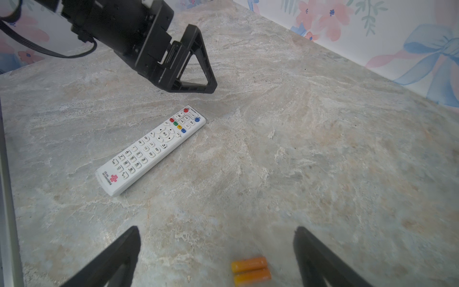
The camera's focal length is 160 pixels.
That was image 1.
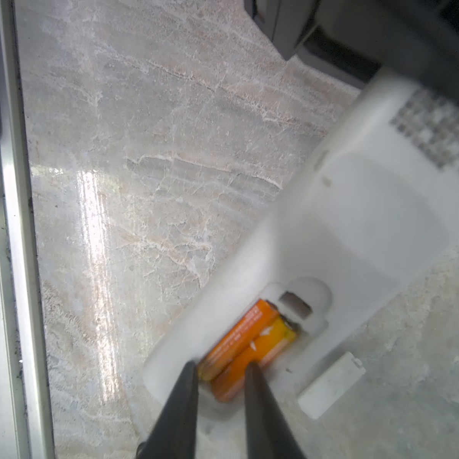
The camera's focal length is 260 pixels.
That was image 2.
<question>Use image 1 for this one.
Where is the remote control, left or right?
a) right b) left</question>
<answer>b</answer>
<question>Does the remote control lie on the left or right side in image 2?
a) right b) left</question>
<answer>a</answer>
